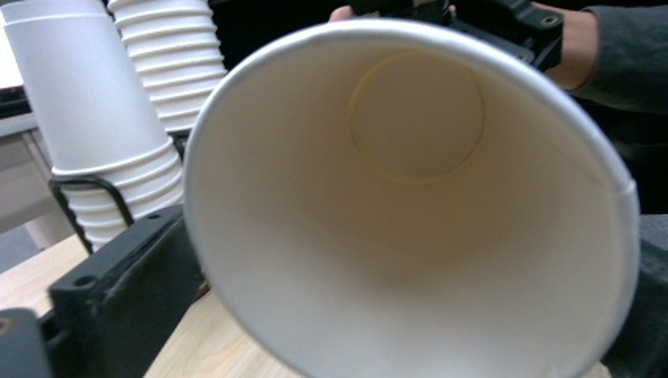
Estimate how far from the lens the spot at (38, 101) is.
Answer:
~22.7 cm
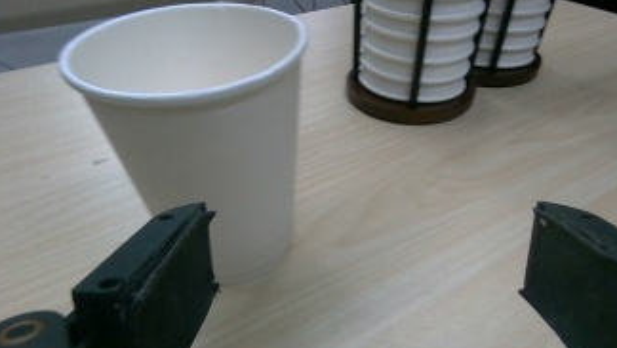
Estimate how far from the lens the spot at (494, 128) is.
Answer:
~30.0 cm
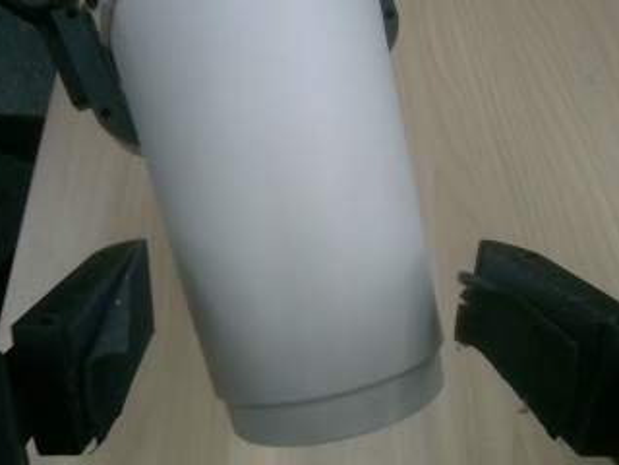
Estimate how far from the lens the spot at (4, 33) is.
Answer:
~95.5 cm
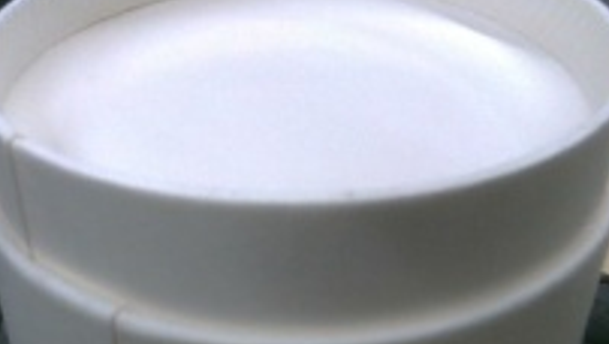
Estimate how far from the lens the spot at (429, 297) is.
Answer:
~4.9 cm
